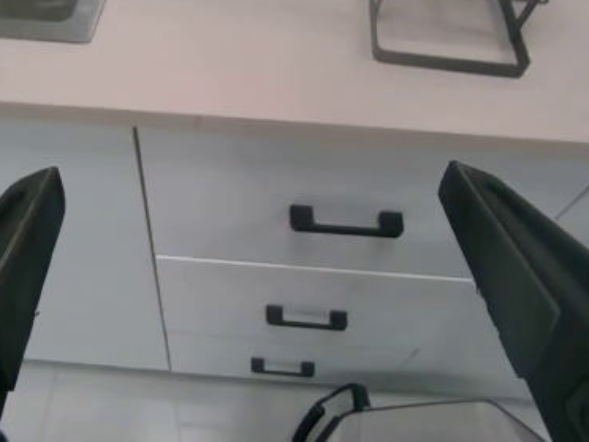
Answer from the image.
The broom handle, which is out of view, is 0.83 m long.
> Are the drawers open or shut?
The drawers are shut.
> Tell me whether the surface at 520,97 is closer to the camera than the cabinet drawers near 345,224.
yes
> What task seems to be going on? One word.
Unclear
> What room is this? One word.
Kitchen
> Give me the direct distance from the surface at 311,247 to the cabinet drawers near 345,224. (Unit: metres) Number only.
0.057
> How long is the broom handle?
0.83 m
